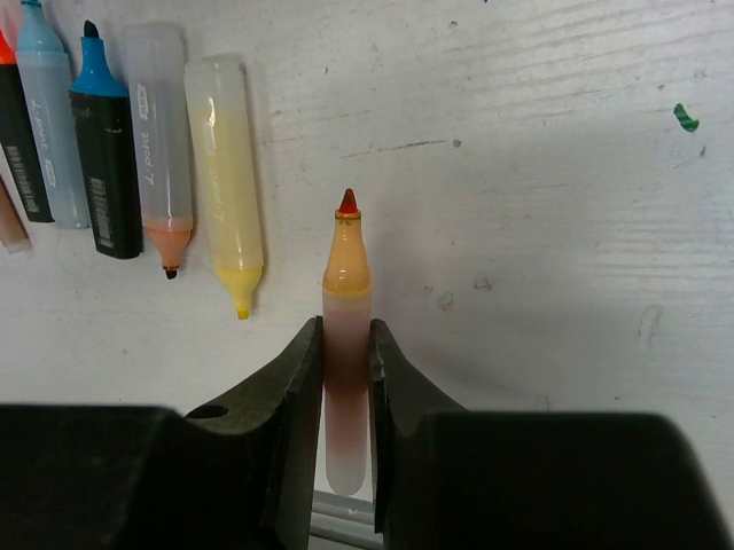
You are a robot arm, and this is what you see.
1. Where along the depth axis is the spot at pixel [526, 34], counting from the camera?
Approx. 12.8 cm.
2. Where along the depth axis is the spot at pixel [41, 71], counting from the camera?
Approx. 19.2 cm.
3. Where along the depth axis is the spot at pixel [694, 228], counting from the camera?
Approx. 12.6 cm.
4. Where along the depth axis is the spot at pixel [673, 379], counting from the camera?
Approx. 14.0 cm.
5. Where along the depth axis is the spot at pixel [299, 525], counting from the camera?
Approx. 8.6 cm.
6. Where along the depth axis is the spot at pixel [486, 528], counting from the camera?
Approx. 3.0 cm.
7. How far away from the viewer does the spot at pixel [680, 236] sit?
Approx. 12.8 cm.
